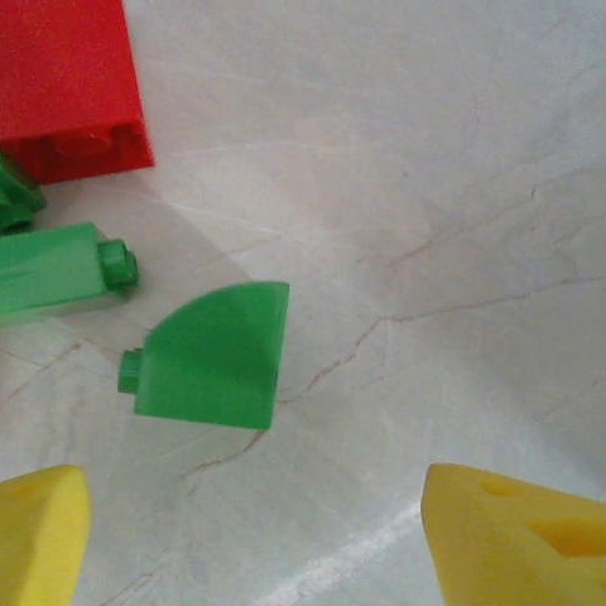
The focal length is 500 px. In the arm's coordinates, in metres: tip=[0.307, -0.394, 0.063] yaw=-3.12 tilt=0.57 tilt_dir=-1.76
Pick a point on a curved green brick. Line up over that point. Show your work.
Curved green brick: pixel (207, 356)
Spot straight below the gripper: (235, 451)
Gap right in the picture: about -0.008 m
Gap up in the picture: about 0.025 m
Picture right, in the arm's axes = (cos(yaw), sin(yaw)) = (cos(-3.12), sin(-3.12)) = (-1.000, -0.022)
Picture up, in the arm's axes = (-sin(yaw), cos(yaw)) = (0.022, -1.000)
Move = gap right * picture right + gap up * picture up = -0.008 * (-1.000, -0.022) + 0.025 * (0.022, -1.000) = (0.009, -0.025) m
New position = tip + move = (0.307, -0.394) + (0.009, -0.025) = (0.316, -0.419) m
Distance to move = sqrt(0.009^2 + (-0.025)^2) = 0.027 m
Lined up to begin with (within 0.02 m)? 0.027 >= 0.02, so no
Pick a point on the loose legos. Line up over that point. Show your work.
Loose legos: pixel (6, 272)
Spot straight below the gripper: (235, 451)
Gap right in the picture: about -0.049 m
Gap up in the picture: about 0.043 m
Picture right, in the arm's axes = (cos(yaw), sin(yaw)) = (cos(-3.12), sin(-3.12)) = (-1.000, -0.022)
Picture up, in the arm's axes = (-sin(yaw), cos(yaw)) = (0.022, -1.000)
Move = gap right * picture right + gap up * picture up = -0.049 * (-1.000, -0.022) + 0.043 * (0.022, -1.000) = (0.050, -0.042) m
New position = tip + move = (0.307, -0.394) + (0.050, -0.042) = (0.357, -0.436) m
Distance to move = sqrt(0.050^2 + (-0.042)^2) = 0.065 m
Lined up to begin with (within 0.02 m)? 0.065 >= 0.02, so no
